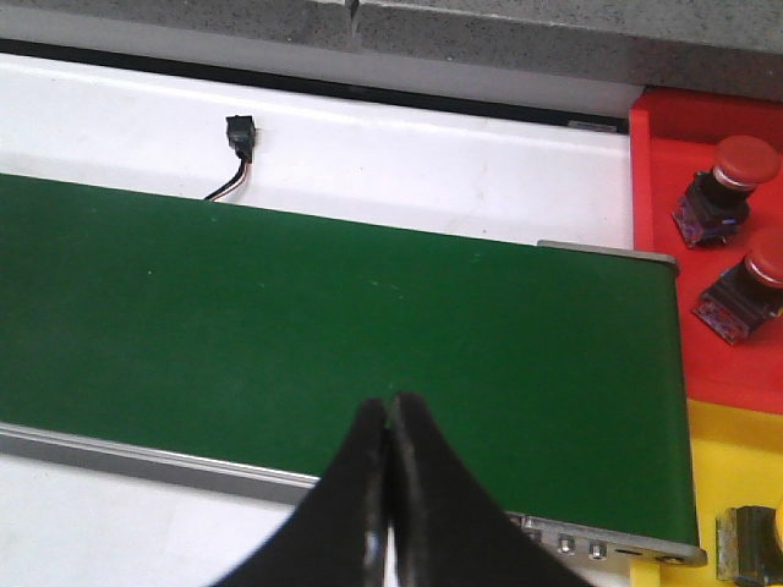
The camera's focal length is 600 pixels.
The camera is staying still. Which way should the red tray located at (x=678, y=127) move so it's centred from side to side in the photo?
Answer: left
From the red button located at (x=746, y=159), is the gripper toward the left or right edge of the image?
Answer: left
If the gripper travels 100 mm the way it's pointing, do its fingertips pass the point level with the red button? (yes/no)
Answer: no
